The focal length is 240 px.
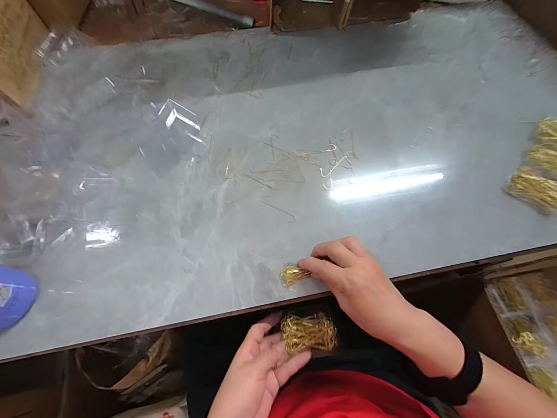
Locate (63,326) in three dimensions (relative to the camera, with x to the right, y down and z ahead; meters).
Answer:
(-0.268, 0.147, 0.305)

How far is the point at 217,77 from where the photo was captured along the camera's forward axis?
507 millimetres

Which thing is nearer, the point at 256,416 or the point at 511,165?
the point at 256,416

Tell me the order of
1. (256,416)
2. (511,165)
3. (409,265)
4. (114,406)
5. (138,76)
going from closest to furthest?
(256,416), (409,265), (511,165), (138,76), (114,406)

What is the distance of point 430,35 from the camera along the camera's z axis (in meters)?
0.576

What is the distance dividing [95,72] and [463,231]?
728 millimetres

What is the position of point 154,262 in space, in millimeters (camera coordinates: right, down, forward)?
(-173, 74, 340)

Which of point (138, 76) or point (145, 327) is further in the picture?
point (138, 76)

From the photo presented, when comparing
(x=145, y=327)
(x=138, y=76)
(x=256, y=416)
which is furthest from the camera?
(x=138, y=76)

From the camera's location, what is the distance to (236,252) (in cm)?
34.5

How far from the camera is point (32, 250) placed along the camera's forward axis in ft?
1.100

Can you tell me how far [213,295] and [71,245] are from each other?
0.222 m

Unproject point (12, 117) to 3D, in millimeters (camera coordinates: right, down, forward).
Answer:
(-425, -146, 391)

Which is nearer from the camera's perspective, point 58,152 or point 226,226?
point 226,226

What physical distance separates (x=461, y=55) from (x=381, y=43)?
18.2 cm

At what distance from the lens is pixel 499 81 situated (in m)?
0.504

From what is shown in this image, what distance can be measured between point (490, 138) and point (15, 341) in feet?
2.456

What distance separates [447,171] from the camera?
1.272 feet

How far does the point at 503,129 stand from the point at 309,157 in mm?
341

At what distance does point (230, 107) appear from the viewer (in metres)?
0.468

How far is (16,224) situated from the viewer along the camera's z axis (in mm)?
340

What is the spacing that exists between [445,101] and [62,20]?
861 mm

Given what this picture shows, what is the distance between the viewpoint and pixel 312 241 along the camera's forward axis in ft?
1.150
